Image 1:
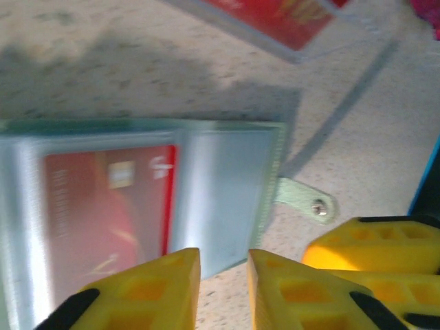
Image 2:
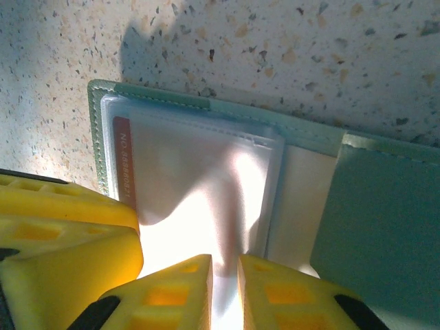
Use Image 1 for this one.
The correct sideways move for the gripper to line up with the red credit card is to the left.
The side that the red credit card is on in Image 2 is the left.
